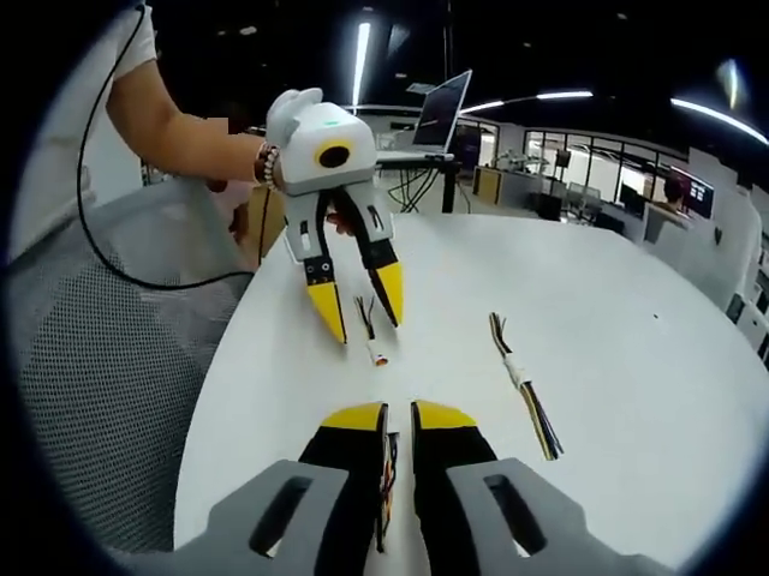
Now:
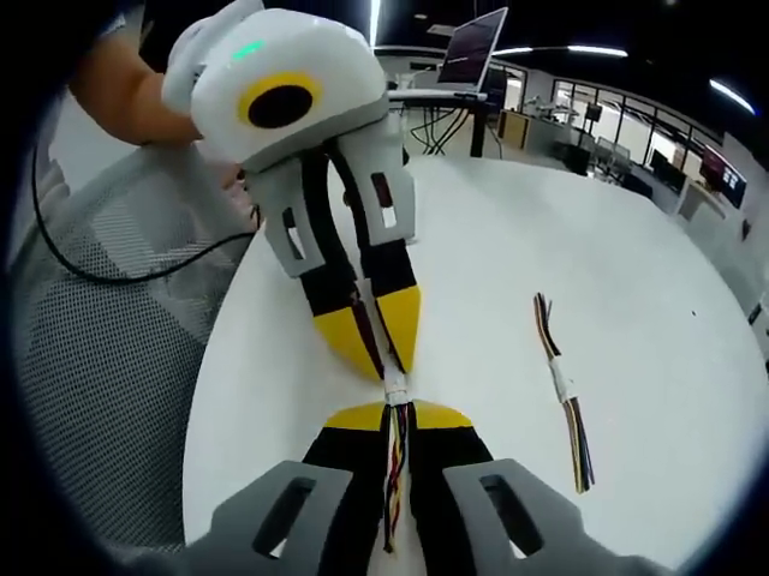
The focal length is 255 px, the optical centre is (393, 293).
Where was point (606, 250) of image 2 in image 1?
[561, 277]
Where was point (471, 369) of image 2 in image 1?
[436, 366]
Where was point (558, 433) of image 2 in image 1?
[518, 412]
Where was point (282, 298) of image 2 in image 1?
[281, 320]
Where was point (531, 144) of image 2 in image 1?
[505, 198]
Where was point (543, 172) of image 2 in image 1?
[508, 219]
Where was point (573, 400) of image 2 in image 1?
[527, 383]
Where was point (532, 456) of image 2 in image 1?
[496, 430]
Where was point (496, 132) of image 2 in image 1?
[471, 189]
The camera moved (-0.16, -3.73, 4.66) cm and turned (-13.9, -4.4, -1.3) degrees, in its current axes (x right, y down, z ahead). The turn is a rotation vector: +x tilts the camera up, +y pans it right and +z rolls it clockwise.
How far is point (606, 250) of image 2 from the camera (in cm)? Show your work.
In image 1: (561, 277)
Lens distortion: too large to triangulate
Depth by eye ≈ 25.7 cm
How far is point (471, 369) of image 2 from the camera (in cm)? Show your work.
In image 1: (436, 366)
Lens distortion: small
Corrected for the turn = (436, 366) rotated by (13.9, 4.4, 1.3) degrees = (453, 304)
Disparity in y = 304 − 369 = -65 px
Pixels from centre = 304 − 293 = 11 px
Depth = (focal length × move down − pixels from centre × move ahead) / disparity = (255 × (-3.73) − 11 × 4.66) / (-65) = (-951.15 − 51.26) / (-65) = -1002.41 / (-65) = 15.4 cm
